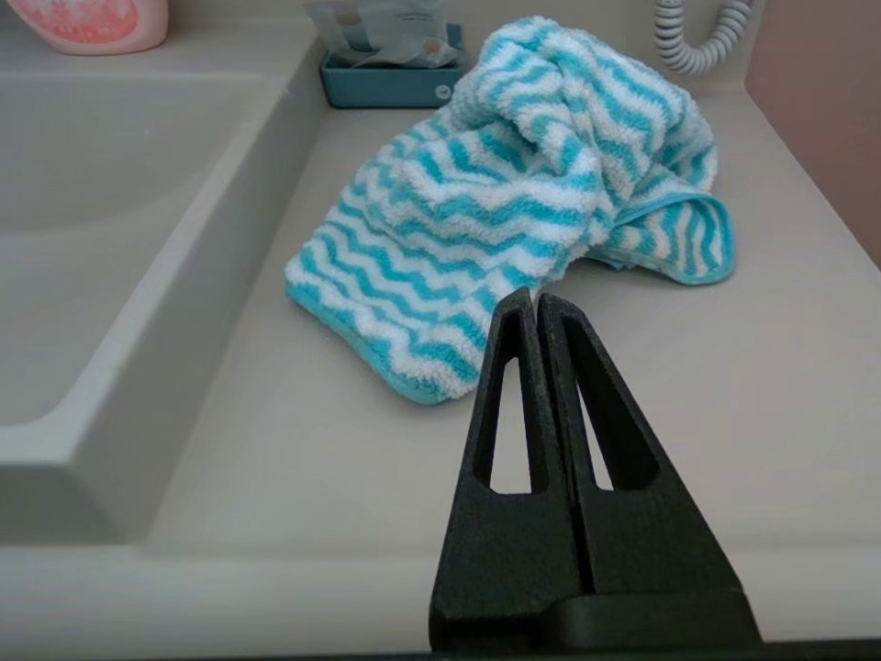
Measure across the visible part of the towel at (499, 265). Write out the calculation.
Actual span ≈ 20.8 cm
Edges: (386, 382), (676, 86)
Span in pixels = √((676 − 386)² + (382 − 86)²) = 414 px
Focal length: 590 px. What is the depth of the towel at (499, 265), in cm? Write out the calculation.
Depth = focal length × actual span / span in pixels = 590 × 20.8 / 414 = 29.6 cm
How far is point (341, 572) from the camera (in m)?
0.215
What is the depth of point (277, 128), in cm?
37.8
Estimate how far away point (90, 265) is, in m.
0.412
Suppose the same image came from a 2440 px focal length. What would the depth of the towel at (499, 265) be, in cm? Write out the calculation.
Depth = focal length × actual span / span in pixels = 2440 × 20.8 / 414 = 122.6 cm
